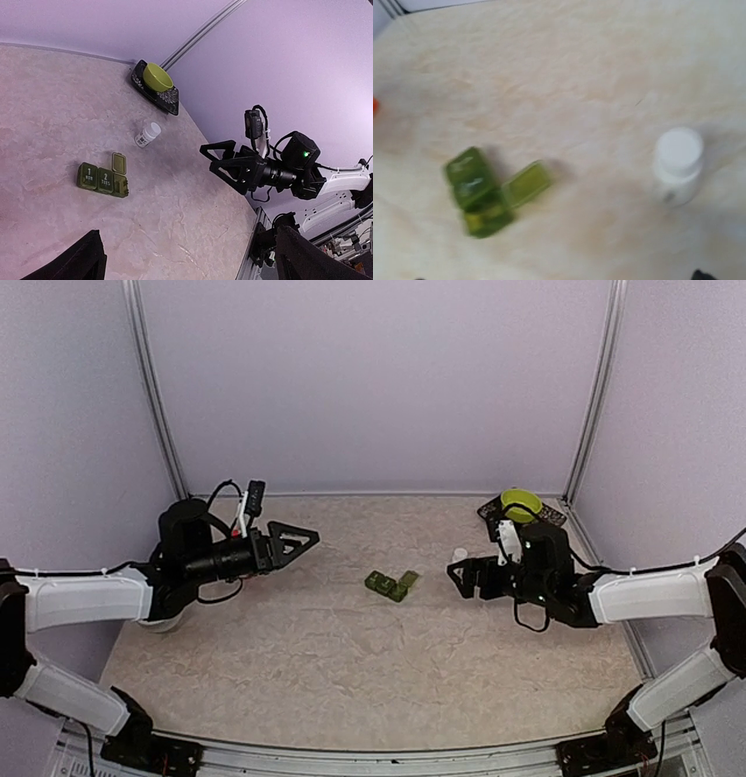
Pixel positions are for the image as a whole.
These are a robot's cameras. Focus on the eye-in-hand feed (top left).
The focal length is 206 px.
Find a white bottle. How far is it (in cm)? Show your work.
Pixel: (147, 134)
Opposite edges: (137, 144), (157, 124)
Span in pixels = sqrt((157 - 137)**2 + (144 - 124)**2) = 28 px
Real span ~ 6.5 cm
Distance from the camera = focal length * real span / span in pixels = 206 * 6.5 / 28 = 47.8 cm
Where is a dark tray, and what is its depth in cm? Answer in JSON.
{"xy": [169, 102], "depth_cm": 69.1}
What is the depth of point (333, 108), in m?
0.62
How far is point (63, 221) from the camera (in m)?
0.23
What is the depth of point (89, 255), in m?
0.08
